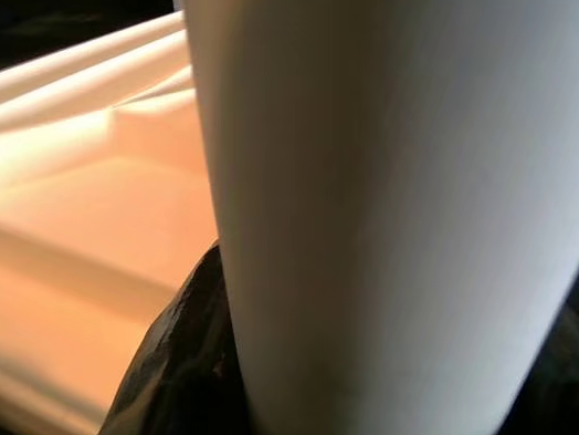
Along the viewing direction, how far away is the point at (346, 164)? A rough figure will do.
approximately 0.05 m
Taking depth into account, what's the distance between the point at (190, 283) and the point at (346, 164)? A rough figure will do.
approximately 0.03 m
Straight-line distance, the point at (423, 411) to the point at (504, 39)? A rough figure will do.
approximately 0.04 m
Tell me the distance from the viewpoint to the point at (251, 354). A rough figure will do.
approximately 0.06 m
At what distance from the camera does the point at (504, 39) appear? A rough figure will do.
approximately 0.04 m
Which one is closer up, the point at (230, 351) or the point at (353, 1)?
the point at (353, 1)
